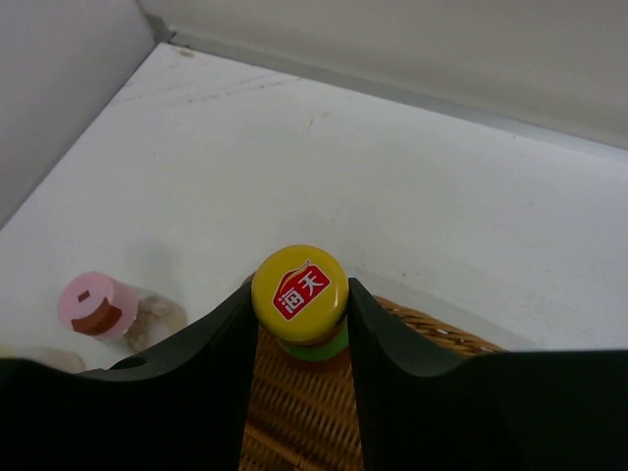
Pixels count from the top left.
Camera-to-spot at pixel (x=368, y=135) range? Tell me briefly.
I'd say 44.5 centimeters.
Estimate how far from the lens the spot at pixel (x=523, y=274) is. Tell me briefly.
It's roughly 35.3 centimeters from the lens.
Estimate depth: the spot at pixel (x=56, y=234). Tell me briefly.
45.5 centimeters from the camera.
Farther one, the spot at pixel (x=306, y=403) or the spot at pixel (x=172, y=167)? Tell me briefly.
the spot at pixel (x=172, y=167)
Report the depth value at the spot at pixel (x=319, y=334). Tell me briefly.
It's 12.4 centimeters away.
